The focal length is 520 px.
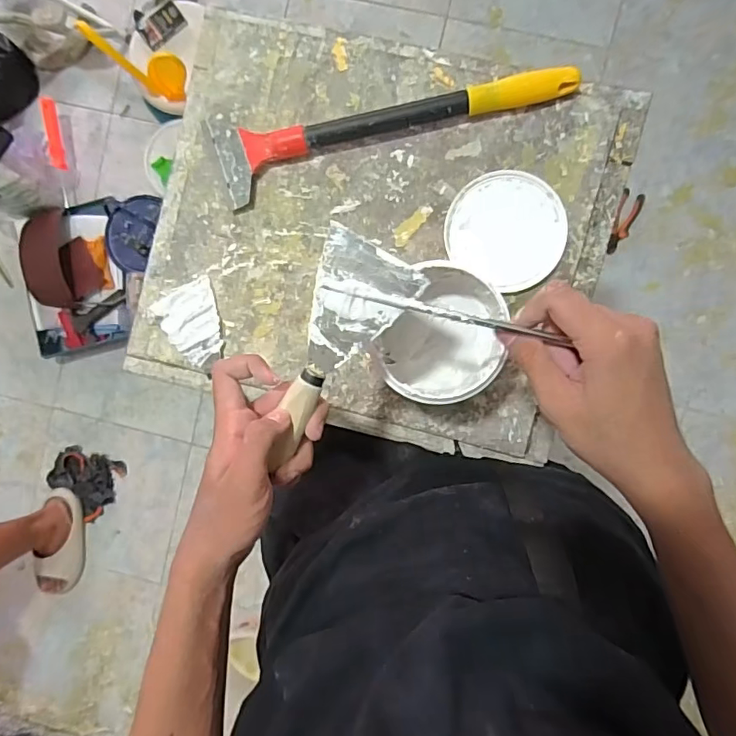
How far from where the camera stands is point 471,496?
403 millimetres

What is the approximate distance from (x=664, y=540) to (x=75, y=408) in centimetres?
155.3

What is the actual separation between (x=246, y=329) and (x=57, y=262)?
3.642ft

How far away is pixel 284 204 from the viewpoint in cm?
53.0

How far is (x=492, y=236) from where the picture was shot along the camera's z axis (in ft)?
1.68

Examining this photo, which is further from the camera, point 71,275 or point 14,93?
point 14,93

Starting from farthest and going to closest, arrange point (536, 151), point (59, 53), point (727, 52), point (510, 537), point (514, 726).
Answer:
point (59, 53)
point (727, 52)
point (536, 151)
point (510, 537)
point (514, 726)

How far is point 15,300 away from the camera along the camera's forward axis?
4.973 feet

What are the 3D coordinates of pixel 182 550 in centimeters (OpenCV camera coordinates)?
(-12.0, 11.8, 33.6)

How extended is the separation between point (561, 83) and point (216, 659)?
0.55 metres

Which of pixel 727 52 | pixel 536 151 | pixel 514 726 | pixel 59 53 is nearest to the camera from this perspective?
pixel 514 726

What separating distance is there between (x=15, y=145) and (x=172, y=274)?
3.889 feet

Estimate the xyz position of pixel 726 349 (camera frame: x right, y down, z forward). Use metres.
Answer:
(0.911, -0.047, 1.346)

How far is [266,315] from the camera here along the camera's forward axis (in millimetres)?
533

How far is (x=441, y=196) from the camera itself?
517 millimetres

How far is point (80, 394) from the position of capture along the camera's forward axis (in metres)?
1.48

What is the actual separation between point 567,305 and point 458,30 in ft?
4.43

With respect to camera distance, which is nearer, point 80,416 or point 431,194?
point 431,194

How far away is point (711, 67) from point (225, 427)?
158.2 centimetres

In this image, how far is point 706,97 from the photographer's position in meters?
1.33

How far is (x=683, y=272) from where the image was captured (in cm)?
133.1

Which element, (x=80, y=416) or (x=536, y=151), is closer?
(x=536, y=151)

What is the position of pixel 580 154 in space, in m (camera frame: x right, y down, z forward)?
(0.202, -0.204, 0.506)
